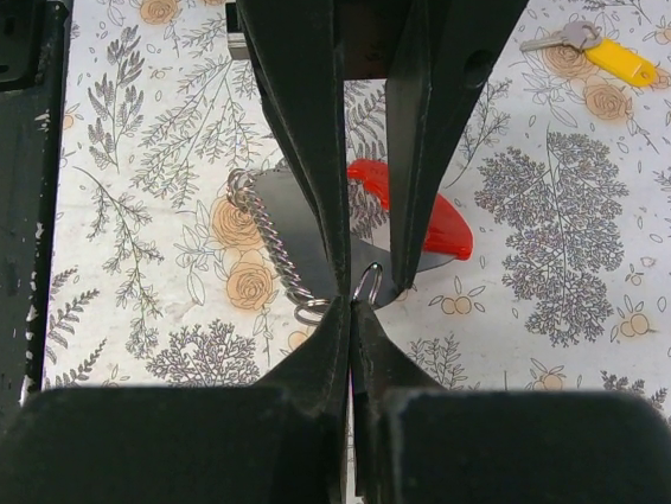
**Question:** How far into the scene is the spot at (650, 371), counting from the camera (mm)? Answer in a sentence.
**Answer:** The estimated depth of the spot at (650, 371) from the camera is 234mm.

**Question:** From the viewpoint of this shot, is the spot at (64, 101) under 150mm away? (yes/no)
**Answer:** no

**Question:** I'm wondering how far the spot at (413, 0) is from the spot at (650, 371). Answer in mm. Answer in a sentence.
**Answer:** Going straight from the spot at (650, 371) to the spot at (413, 0) covers 227mm.

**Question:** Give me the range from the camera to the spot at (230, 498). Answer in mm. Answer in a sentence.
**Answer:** The spot at (230, 498) lies at roughly 30mm from the camera.

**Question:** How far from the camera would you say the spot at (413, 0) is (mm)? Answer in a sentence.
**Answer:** The depth of the spot at (413, 0) is 111mm.

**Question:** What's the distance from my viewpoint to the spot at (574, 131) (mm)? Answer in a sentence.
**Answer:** The distance between the lens and the spot at (574, 131) is 279mm.

